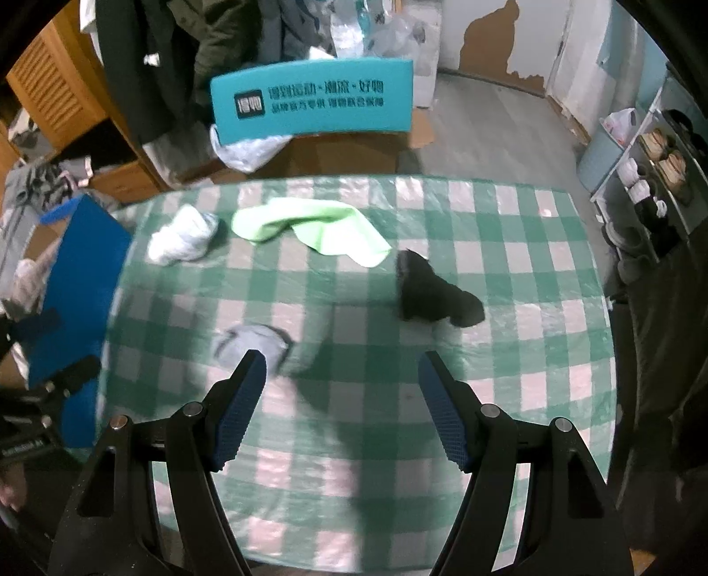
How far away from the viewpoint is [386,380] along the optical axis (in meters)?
0.228

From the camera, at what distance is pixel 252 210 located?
26.5 centimetres

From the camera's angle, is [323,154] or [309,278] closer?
[309,278]

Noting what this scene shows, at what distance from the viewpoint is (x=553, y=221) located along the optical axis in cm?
25.0

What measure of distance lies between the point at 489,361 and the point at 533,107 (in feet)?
5.017

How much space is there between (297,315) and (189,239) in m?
0.136

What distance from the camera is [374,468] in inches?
7.60

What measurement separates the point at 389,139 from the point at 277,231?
0.316m

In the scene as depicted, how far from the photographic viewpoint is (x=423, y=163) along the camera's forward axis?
0.790 meters

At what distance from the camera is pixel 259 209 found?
0.259 m

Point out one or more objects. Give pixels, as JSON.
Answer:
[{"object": "grey sock ball", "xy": [252, 344]}]

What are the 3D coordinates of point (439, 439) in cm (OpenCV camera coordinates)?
(8.4, 13.3, 20.0)

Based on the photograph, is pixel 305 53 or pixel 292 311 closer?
pixel 292 311

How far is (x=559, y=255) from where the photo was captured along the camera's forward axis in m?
0.238

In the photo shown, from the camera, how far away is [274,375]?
235mm

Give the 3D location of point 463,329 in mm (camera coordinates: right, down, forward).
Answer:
(112, 40, 236)

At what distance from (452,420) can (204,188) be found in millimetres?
346

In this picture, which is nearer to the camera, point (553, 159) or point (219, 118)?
point (219, 118)
